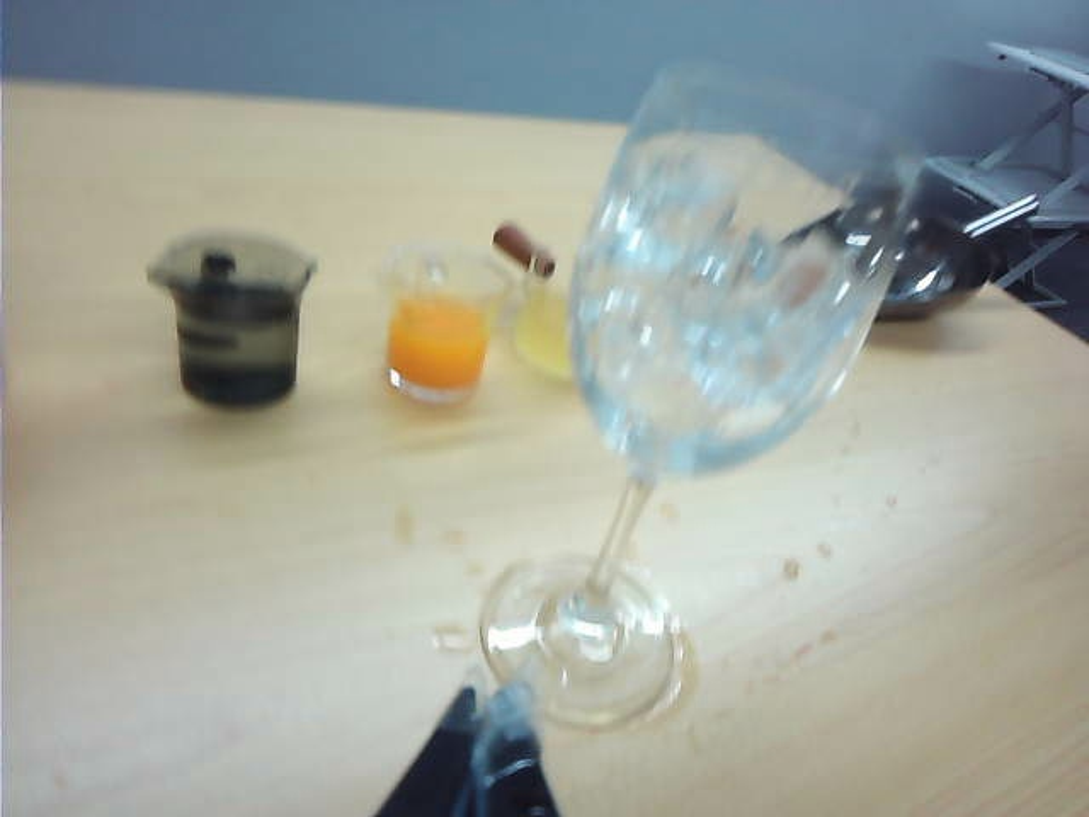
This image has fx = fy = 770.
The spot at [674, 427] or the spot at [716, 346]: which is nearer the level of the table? the spot at [674, 427]
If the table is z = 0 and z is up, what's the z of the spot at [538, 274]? 0.035 m
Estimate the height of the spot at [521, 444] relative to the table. 0.000 m
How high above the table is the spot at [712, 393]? 0.135 m
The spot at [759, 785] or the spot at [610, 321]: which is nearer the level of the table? the spot at [759, 785]
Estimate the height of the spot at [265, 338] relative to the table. 0.035 m
